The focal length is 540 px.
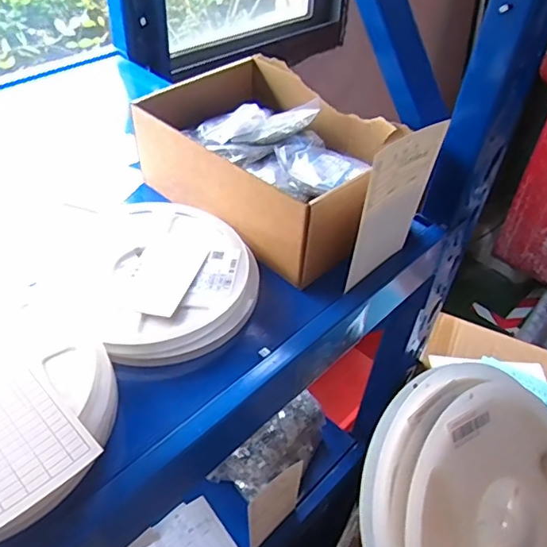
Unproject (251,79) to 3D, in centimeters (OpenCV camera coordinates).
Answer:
(-2.6, -23.3, 65.9)

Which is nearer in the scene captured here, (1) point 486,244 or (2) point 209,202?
(2) point 209,202

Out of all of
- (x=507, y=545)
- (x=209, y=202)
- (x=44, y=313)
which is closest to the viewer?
(x=507, y=545)

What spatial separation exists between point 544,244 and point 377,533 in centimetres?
187.6

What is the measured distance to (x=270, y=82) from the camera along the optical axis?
647mm

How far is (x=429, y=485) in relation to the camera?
0.30 m

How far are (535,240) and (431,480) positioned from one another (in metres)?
1.87

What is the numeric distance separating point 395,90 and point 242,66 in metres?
0.20

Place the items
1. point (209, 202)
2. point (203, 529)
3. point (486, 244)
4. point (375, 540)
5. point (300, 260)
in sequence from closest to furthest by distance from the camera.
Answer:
point (375, 540), point (300, 260), point (209, 202), point (203, 529), point (486, 244)

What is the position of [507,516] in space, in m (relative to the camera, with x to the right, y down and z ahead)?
(0.151, 0.157, 0.340)

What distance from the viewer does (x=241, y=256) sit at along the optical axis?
49.3 centimetres

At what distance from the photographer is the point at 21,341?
387mm

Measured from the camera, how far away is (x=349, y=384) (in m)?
1.79

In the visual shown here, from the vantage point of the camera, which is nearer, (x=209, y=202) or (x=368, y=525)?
(x=368, y=525)

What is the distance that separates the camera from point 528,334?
1.88 metres

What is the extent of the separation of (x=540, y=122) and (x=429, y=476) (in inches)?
68.10

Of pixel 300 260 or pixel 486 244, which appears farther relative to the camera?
pixel 486 244

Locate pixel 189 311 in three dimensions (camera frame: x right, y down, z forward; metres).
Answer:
(-0.069, 0.031, 0.445)

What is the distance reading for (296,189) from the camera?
1.743ft

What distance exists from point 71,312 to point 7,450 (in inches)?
4.81

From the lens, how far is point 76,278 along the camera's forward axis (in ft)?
1.51

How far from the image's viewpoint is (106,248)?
49.7 centimetres

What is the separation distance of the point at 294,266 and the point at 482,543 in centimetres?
26.1
